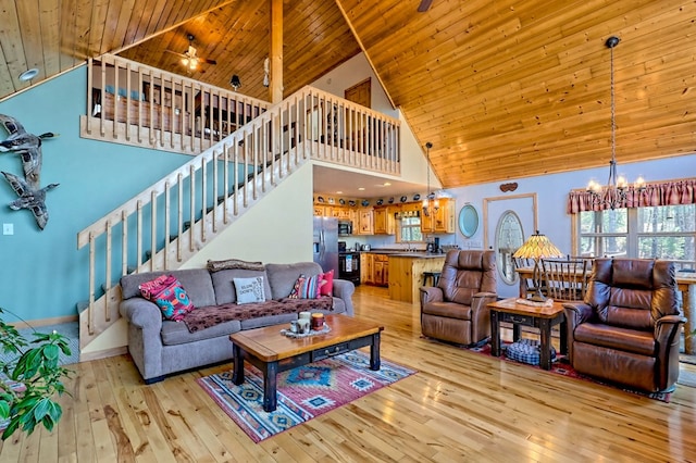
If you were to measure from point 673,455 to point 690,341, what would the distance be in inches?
93.2

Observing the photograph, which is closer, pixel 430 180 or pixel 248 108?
pixel 248 108

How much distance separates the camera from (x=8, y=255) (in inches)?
154

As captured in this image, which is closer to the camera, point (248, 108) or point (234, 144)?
point (234, 144)

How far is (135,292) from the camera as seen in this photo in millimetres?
3432

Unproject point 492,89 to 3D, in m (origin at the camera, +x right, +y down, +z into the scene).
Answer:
(2.19, -2.16, 5.20)

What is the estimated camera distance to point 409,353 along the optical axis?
12.2ft

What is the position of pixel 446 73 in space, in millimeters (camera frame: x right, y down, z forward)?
(1543, -2481, 5363)

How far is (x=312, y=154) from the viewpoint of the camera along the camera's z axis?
209 inches

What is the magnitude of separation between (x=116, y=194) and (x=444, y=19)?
5062 millimetres

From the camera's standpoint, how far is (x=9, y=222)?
3.92 m

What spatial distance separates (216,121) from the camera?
5.45 metres

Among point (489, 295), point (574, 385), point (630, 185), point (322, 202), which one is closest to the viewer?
point (574, 385)

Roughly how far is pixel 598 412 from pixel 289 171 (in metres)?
4.31

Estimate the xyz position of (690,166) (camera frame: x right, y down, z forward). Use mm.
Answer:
(4648, -879, 4648)

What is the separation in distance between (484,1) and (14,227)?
6292mm

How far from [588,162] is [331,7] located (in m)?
5.13

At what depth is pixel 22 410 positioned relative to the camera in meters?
0.89

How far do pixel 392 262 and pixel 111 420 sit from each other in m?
5.22

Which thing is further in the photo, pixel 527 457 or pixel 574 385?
pixel 574 385

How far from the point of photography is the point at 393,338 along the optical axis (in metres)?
4.27

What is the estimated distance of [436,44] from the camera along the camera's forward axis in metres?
5.10

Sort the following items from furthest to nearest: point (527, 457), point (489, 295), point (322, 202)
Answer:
point (322, 202) → point (489, 295) → point (527, 457)
